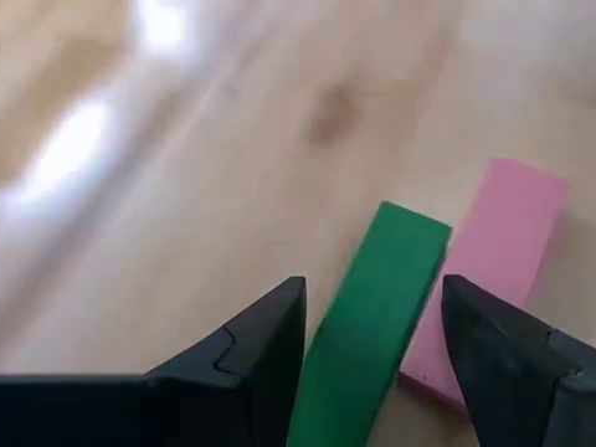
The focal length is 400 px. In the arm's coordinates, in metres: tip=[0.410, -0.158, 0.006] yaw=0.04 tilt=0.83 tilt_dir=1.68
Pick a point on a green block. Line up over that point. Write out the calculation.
Green block: pixel (369, 316)
Spot straight below the gripper: (379, 301)
Error right in the image: about -0.003 m
Error up in the image: about -0.004 m
Image right, in the arm's axes = (cos(yaw), sin(yaw)) = (cos(0.04), sin(0.04)) = (0.999, 0.040)
Image up, in the arm's axes = (-sin(yaw), cos(yaw)) = (-0.040, 0.999)
Move = error right * image right + error up * image up = -0.003 * (0.999, 0.040) + (-0.004) * (-0.040, 0.999) = (-0.003, -0.004) m
Goal = tip + move = (0.410, -0.158) + (-0.003, -0.004) = (0.407, -0.162) m
Distance to move = sqrt((-0.003)^2 + (-0.004)^2) = 0.005 m
Already lined up (within 0.02 m)? 0.005 < 0.02, so yes
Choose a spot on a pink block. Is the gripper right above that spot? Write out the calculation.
Pink block: pixel (487, 276)
Spot straight below the gripper: (379, 301)
Error right in the image: about 0.029 m
Error up in the image: about 0.004 m
Image right, in the arm's axes = (cos(yaw), sin(yaw)) = (cos(0.04), sin(0.04)) = (0.999, 0.040)
Image up, in the arm's axes = (-sin(yaw), cos(yaw)) = (-0.040, 0.999)
Move = error right * image right + error up * image up = 0.029 * (0.999, 0.040) + 0.004 * (-0.040, 0.999) = (0.029, 0.005) m
Goal = tip + move = (0.410, -0.158) + (0.029, 0.005) = (0.439, -0.153) m
Distance to move = sqrt(0.029^2 + 0.005^2) = 0.029 m
Lined up (within 0.02 m)? 0.029 >= 0.02, so no
